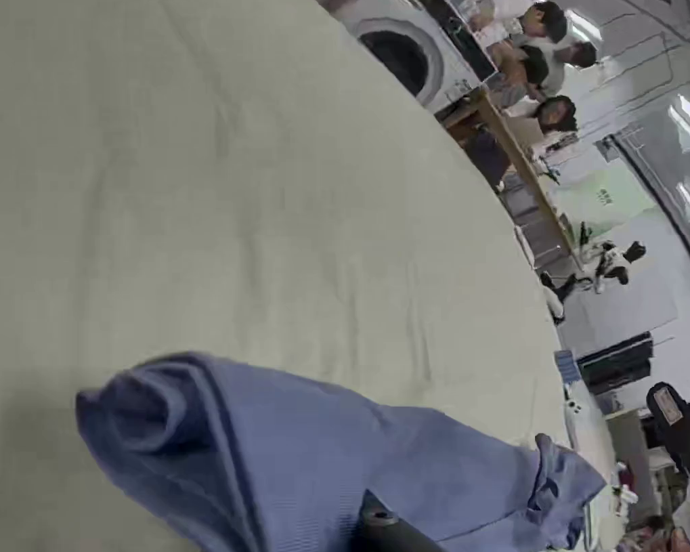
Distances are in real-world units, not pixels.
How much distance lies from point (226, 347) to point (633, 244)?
475.6 cm

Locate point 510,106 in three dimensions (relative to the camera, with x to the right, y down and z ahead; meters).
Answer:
(1.182, -1.227, 2.460)

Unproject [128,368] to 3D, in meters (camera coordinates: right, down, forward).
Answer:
(-0.085, 0.034, 0.132)

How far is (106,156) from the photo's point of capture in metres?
0.163

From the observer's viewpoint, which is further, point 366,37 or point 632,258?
point 632,258

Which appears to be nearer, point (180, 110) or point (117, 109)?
point (117, 109)

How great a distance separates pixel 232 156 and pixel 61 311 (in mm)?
157

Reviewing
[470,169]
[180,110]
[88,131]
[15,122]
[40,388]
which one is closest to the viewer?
[40,388]

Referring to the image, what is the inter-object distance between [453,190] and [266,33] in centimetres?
46.7

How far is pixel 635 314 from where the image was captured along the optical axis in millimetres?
3997

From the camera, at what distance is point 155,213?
174mm

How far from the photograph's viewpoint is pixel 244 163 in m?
0.250

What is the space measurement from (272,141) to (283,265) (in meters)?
0.115

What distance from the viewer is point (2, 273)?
0.344 feet

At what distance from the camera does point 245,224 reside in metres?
0.223

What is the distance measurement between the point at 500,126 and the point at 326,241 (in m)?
1.620

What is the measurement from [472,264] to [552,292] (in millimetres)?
3974

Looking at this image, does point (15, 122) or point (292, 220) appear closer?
point (15, 122)

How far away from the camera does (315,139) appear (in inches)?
13.86

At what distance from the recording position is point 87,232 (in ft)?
0.462

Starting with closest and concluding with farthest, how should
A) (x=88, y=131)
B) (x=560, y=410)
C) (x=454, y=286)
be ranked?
(x=88, y=131) < (x=454, y=286) < (x=560, y=410)

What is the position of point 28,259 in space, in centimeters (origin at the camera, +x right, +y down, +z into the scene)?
(-12.1, -1.0, 11.5)

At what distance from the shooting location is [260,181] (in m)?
0.255
